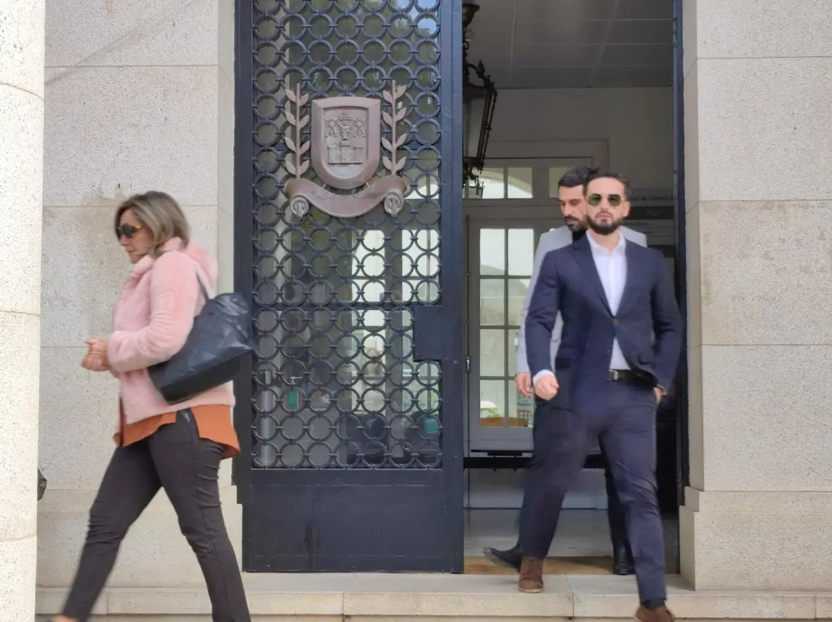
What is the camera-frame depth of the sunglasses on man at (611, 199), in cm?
243.4
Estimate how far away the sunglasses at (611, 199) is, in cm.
243.4
